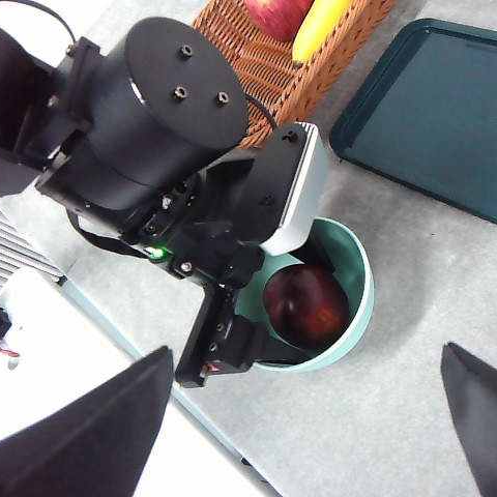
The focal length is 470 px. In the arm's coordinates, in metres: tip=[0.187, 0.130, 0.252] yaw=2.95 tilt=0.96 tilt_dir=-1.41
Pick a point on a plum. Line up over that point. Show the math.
Plum: at (305, 307)
Where the gripper would land: (457, 449)
Gap right in the picture ≈ -0.075 m
Gap up in the picture ≈ 0.084 m
Picture right, in the arm's axes = (cos(yaw), sin(yaw)) = (cos(2.95), sin(2.95)) = (-0.982, 0.190)
Picture up, in the arm's axes = (-sin(yaw), cos(yaw)) = (-0.190, -0.982)
Move = gap right × picture right + gap up × picture up = -0.075 × (-0.982, 0.190) + 0.084 × (-0.190, -0.982) = (0.058, -0.097) m
Target = tip + move = (0.187, 0.130) + (0.058, -0.097) = (0.245, 0.033) m
Distance to move = √(0.058² + (-0.097)²) = 0.113 m
Lined up to begin with (within 0.02 m)? 0.113 ≥ 0.02, so no
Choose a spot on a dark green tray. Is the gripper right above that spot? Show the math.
Dark green tray: at (486, 124)
Where the gripper would land: (457, 449)
Gap right in the picture ≈ 0.060 m
Gap up in the picture ≈ 0.243 m
Picture right, in the arm's axes = (cos(yaw), sin(yaw)) = (cos(2.95), sin(2.95)) = (-0.982, 0.190)
Picture up, in the arm's axes = (-sin(yaw), cos(yaw)) = (-0.190, -0.982)
Move = gap right × picture right + gap up × picture up = 0.060 × (-0.982, 0.190) + 0.243 × (-0.190, -0.982) = (-0.105, -0.227) m
Target = tip + move = (0.187, 0.130) + (-0.105, -0.227) = (0.082, -0.097) m
Distance to move = √((-0.105)² + (-0.227)²) = 0.250 m
Lined up (within 0.02 m)? 0.250 ≥ 0.02, so no
